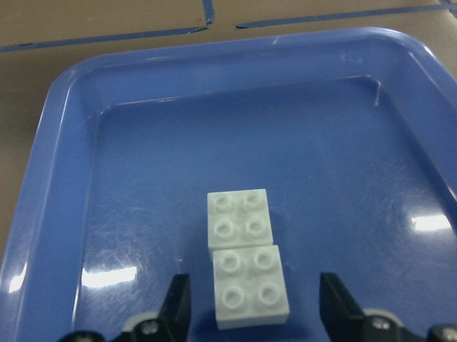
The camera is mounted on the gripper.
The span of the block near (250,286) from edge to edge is 3 cm.
